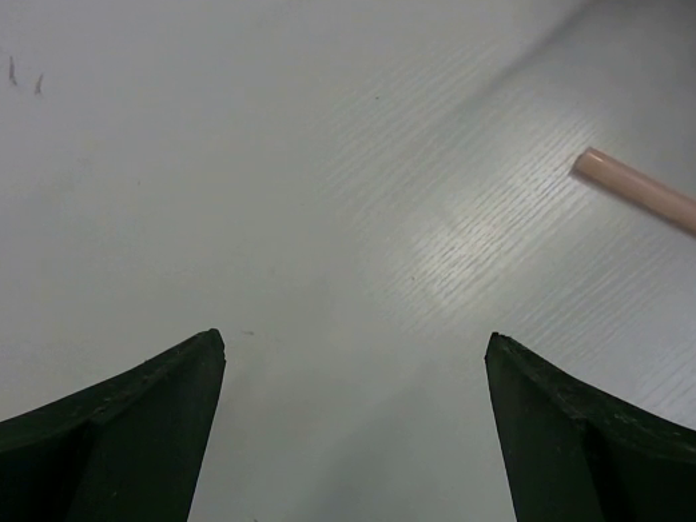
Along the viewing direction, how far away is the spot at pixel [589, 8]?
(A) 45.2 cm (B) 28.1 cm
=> B
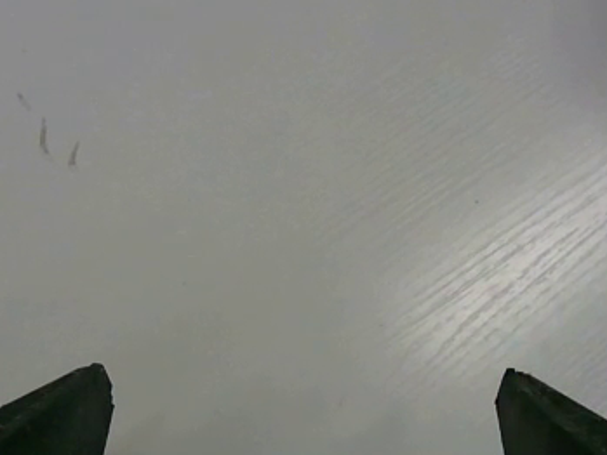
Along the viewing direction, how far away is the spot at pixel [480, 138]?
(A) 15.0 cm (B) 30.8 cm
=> B
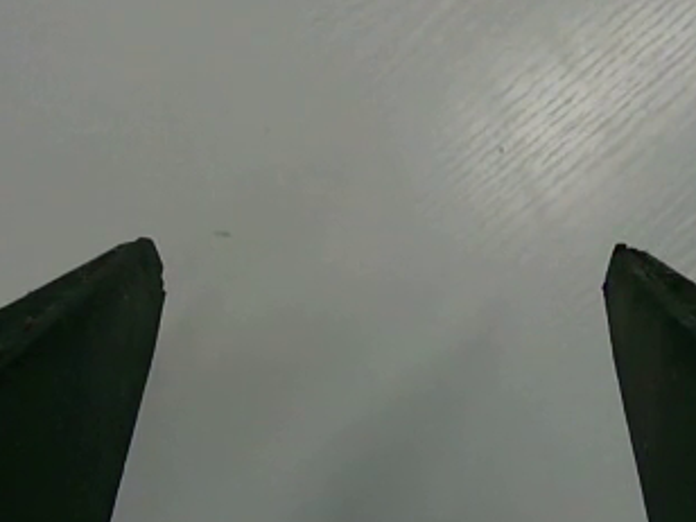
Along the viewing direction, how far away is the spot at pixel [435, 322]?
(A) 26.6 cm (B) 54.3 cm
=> A
